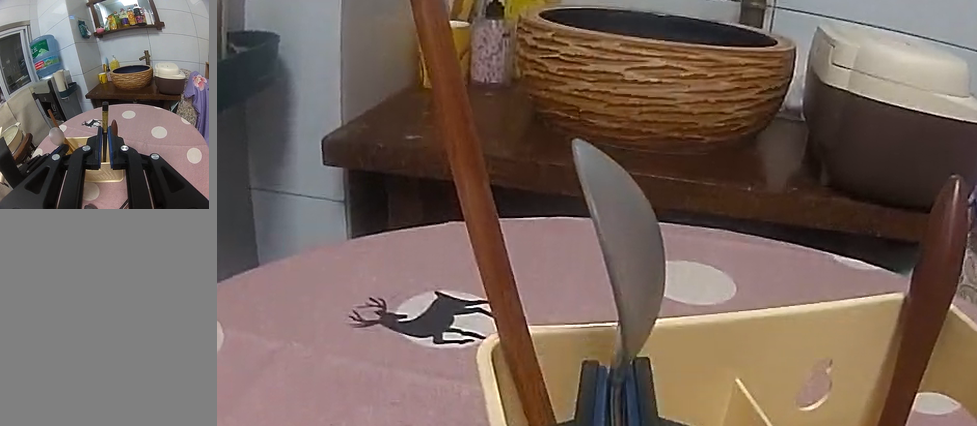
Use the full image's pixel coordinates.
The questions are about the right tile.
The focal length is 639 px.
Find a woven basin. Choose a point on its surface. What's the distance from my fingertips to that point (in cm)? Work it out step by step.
Where the fingertips would meet: pixel (614, 381), depth ≈ 13.1 cm
Woven basin: pixel (653, 75), depth ≈ 69.7 cm
Forward = object depth − fingertip depth = 69.7 − 13.1 = 56.6 cm
Right of the fingertips ≈ 4.2 cm
Down from the fingertips ≈ -19.3 cm
Total distance = √(forward² + right² + down²) = √(56.6² + 4.2² + (-19.3)²) = 59.9 cm
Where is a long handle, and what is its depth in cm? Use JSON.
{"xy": [480, 204], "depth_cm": 13.4}
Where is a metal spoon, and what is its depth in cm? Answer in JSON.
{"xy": [628, 246], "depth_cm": 12.5}
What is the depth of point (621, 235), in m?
0.125
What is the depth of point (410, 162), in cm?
72.5
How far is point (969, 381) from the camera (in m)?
0.166
